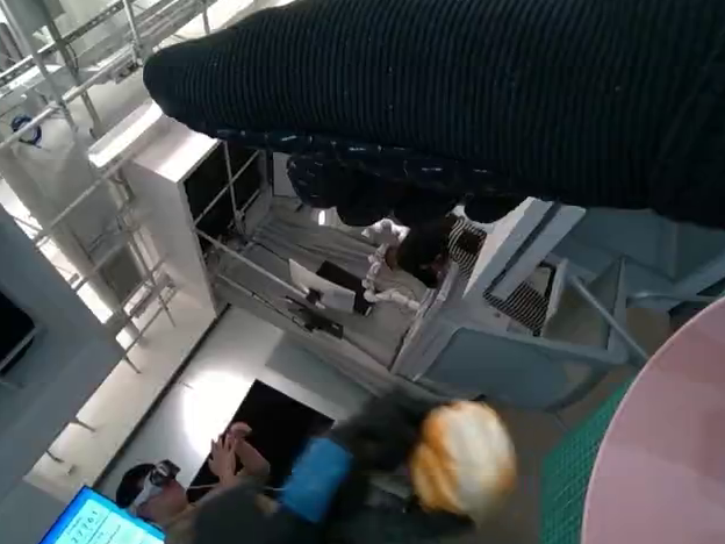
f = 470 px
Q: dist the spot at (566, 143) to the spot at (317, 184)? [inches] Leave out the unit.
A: 2.2
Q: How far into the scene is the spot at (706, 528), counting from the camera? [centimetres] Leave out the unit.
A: 17.7
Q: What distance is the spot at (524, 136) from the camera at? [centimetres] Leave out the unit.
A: 6.3
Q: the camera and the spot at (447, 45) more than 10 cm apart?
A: No
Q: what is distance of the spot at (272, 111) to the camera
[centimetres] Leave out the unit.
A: 7.5
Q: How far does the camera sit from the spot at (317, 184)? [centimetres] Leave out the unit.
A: 10.2
